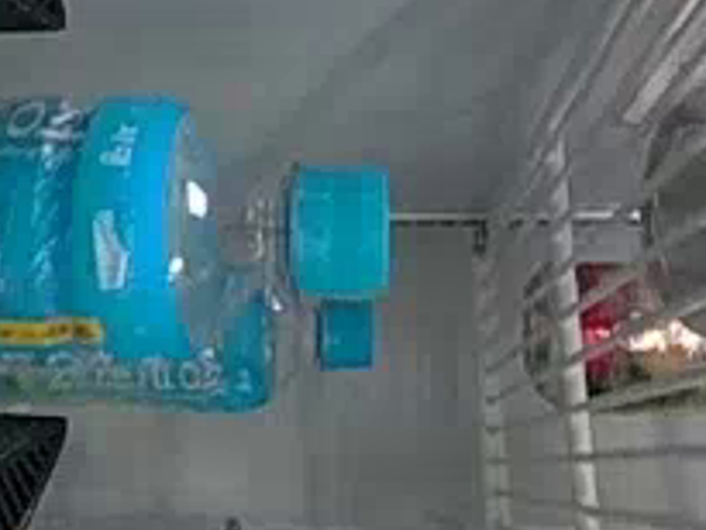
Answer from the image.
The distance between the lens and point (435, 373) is 48.2 centimetres.
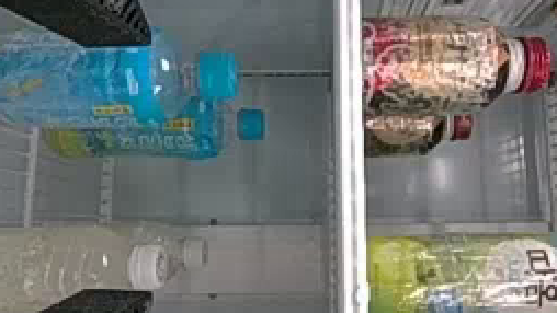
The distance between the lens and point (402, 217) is 60.4 centimetres.
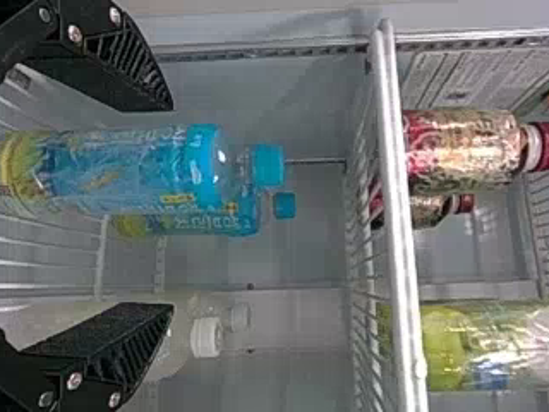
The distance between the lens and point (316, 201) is 58.4 centimetres.
